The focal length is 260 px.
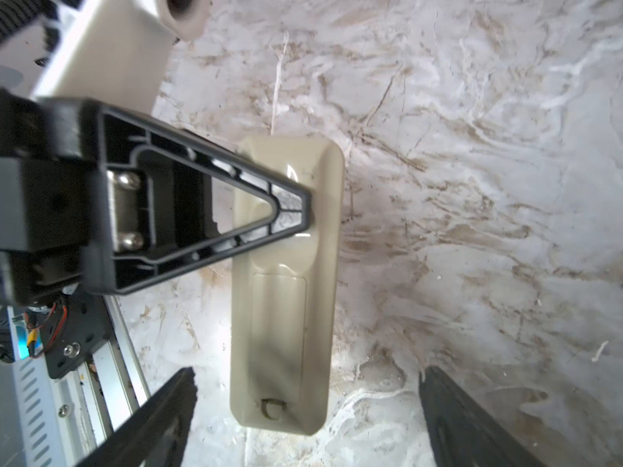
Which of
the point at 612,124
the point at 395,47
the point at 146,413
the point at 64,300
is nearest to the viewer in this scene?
the point at 146,413

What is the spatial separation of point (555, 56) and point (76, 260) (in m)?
0.43

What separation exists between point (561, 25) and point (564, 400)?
0.35 metres

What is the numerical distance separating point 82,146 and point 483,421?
14.2 cm

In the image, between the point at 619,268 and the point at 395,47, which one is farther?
the point at 395,47

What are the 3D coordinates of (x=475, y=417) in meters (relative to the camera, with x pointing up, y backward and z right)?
(-0.045, -0.070, 0.043)

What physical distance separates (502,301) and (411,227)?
88mm

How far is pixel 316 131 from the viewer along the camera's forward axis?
1.006 ft

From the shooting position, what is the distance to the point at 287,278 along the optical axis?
0.372 ft

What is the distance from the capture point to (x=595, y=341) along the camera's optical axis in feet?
0.62

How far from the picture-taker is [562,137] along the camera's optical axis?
9.60 inches

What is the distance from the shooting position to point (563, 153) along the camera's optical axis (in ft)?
0.78

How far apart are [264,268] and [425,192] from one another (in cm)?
19.8

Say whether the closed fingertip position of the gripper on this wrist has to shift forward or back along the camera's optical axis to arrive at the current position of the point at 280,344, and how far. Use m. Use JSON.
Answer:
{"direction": "forward", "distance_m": 0.023}

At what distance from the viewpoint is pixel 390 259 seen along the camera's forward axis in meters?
0.24

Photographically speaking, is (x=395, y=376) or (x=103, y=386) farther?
(x=103, y=386)

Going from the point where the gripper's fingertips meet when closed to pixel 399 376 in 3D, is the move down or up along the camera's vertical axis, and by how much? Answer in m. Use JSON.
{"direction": "down", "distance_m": 0.055}

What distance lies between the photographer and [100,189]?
0.09 meters

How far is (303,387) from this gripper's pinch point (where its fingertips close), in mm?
30

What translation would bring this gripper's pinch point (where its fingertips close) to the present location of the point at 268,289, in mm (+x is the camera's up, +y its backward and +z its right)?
(26, -20, -17)

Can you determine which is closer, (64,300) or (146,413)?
(146,413)

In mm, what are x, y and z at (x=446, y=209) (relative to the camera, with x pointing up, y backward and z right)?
(21, -244, 125)

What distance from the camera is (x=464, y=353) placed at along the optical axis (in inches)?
8.05

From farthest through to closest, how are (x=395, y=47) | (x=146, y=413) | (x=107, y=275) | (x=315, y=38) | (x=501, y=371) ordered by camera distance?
(x=315, y=38) → (x=395, y=47) → (x=501, y=371) → (x=107, y=275) → (x=146, y=413)

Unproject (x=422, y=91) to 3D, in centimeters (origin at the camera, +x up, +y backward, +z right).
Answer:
(15.0, -29.4, 12.4)

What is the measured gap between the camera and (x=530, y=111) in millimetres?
259

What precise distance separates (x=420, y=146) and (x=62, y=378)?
428mm
